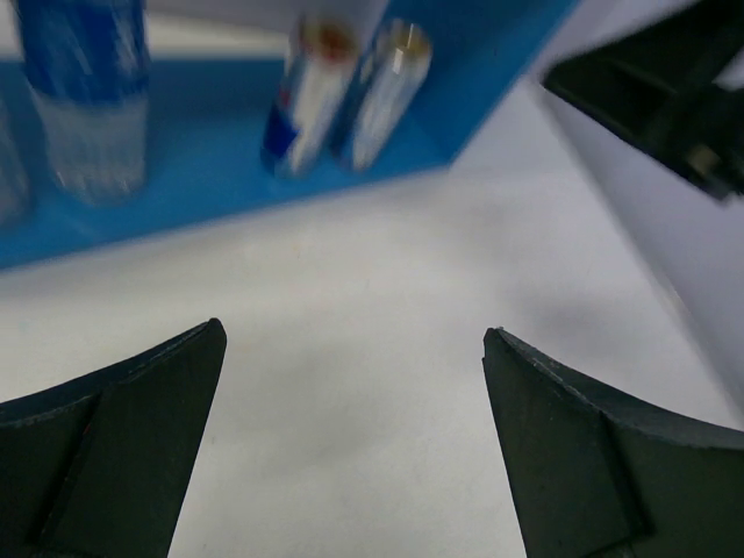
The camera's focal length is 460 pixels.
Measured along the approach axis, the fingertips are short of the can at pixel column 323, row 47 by 25.1 centimeters.
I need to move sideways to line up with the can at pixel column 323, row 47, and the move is 3.0 centimeters to the left.
